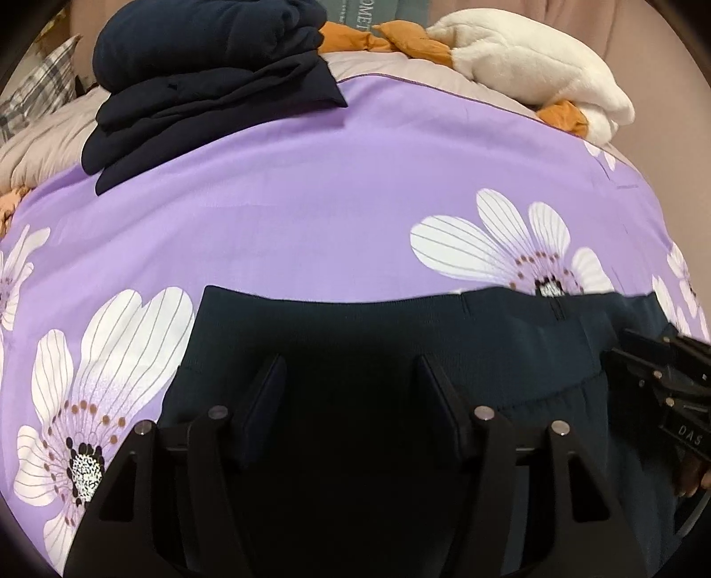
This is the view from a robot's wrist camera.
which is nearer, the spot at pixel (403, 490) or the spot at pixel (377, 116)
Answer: the spot at pixel (403, 490)
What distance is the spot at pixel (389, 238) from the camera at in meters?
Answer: about 0.179 m
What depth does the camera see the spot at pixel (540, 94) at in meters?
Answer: about 0.317 m
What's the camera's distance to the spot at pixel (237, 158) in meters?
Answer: about 0.209 m
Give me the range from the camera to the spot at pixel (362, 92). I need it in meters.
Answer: about 0.234 m
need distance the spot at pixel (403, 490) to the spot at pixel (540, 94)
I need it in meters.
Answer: about 0.595 m
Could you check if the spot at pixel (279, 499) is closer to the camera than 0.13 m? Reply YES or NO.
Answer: YES
